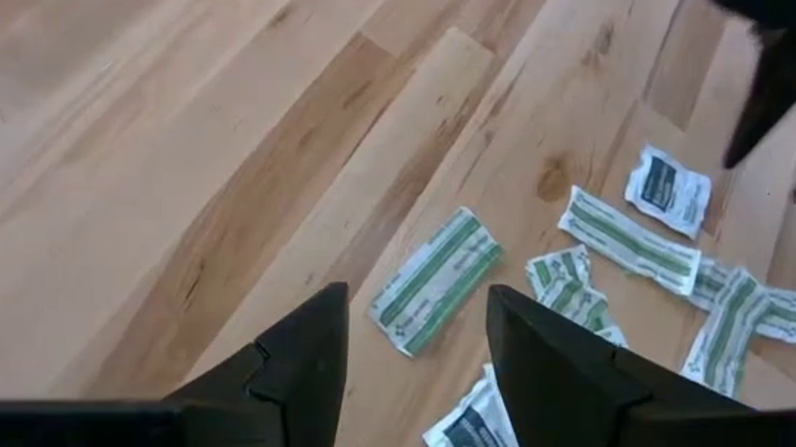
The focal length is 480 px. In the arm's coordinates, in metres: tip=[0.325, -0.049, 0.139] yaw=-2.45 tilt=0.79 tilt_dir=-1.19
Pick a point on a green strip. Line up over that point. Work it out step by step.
Green strip: pixel (461, 236)
Where the gripper would land: (315, 370)
Error right in the image ≈ 0.076 m
Error up in the image ≈ 0.073 m
Image right, in the arm's axes = (cos(yaw), sin(yaw)) = (cos(-2.45), sin(-2.45)) = (-0.770, -0.638)
Image up, in the arm's axes = (-sin(yaw), cos(yaw)) = (0.638, -0.770)
Move = error right × image right + error up × image up = 0.076 × (-0.770, -0.638) + 0.073 × (0.638, -0.770) = (-0.012, -0.105) m
Target = tip + move = (0.325, -0.049) + (-0.012, -0.105) = (0.313, -0.154) m
Distance to move = √((-0.012)² + (-0.105)²) = 0.106 m
Lined up before the move (within 0.02 m)? 0.106 ≥ 0.02, so no
